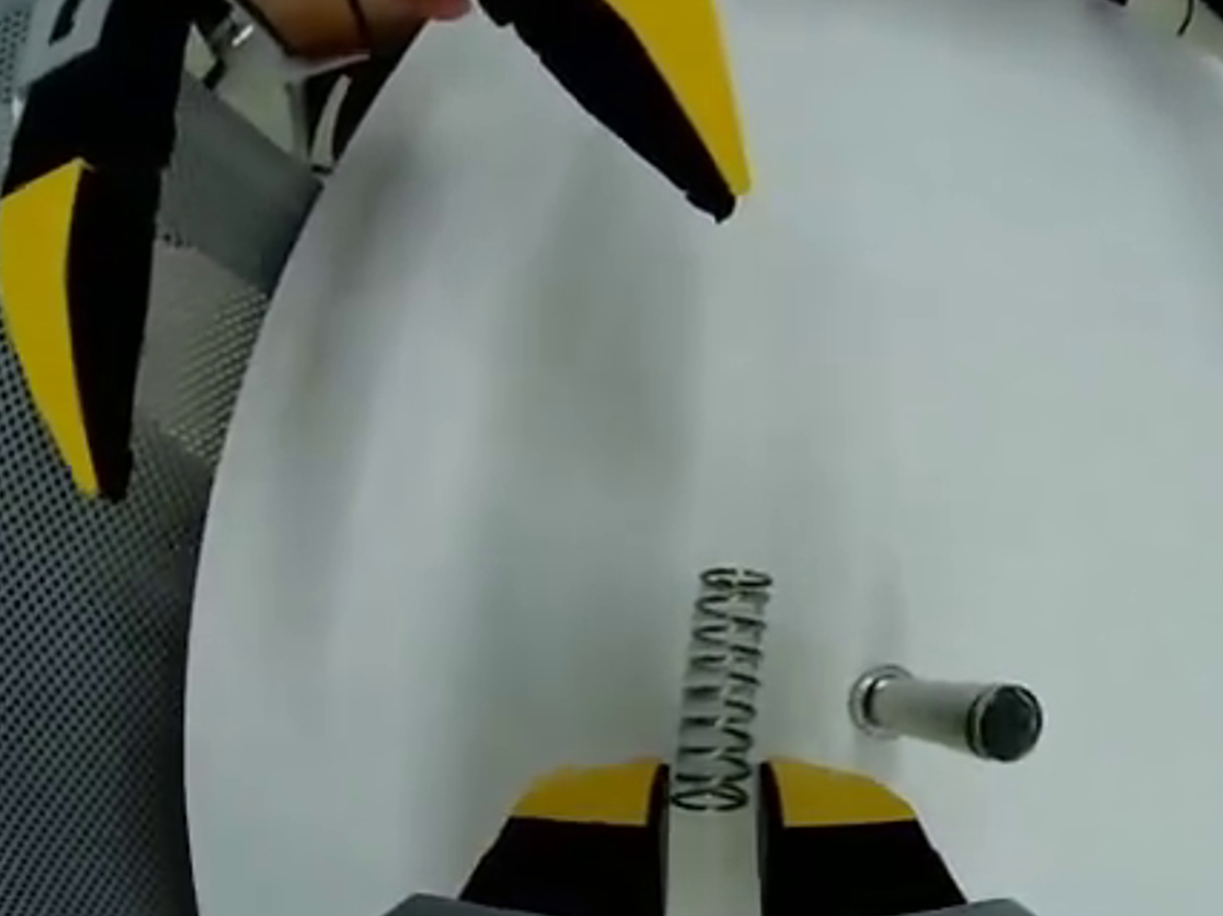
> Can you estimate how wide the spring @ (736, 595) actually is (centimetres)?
1.5 centimetres.
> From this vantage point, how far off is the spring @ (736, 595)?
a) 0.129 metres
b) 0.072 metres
a
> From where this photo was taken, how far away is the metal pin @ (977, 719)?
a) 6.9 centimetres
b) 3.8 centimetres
a
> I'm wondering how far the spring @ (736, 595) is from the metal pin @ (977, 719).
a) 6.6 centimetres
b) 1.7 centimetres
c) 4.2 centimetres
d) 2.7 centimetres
a
